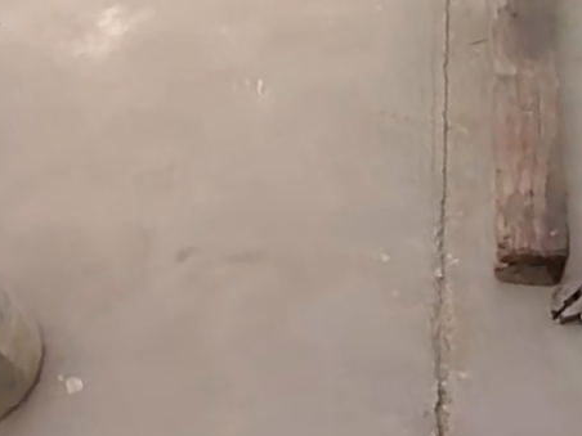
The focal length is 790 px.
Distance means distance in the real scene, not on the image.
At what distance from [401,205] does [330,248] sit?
178 millimetres

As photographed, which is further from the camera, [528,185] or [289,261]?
[289,261]

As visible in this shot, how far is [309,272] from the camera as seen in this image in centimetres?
165.4

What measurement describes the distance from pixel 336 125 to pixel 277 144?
0.470 feet

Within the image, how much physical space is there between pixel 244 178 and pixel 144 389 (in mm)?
516

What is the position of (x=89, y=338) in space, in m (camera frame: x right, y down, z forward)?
(-0.387, 0.232, 1.570)

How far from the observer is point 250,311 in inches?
64.02

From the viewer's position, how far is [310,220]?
1.71m

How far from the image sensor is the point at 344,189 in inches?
68.09

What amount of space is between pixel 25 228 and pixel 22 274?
109 mm

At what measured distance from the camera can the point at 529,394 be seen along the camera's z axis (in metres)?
1.48

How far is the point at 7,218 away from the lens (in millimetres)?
1680

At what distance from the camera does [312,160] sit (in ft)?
5.85

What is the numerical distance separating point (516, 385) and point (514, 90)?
59.7cm

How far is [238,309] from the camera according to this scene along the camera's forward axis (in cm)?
163.1

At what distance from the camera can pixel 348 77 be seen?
1.86 metres

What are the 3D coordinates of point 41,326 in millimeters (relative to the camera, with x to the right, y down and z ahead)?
(-482, 208, 1583)

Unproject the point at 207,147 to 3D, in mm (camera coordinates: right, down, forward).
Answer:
(-188, -164, 1822)

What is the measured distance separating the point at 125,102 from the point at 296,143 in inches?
16.25

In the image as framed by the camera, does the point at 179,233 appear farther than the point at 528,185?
Yes
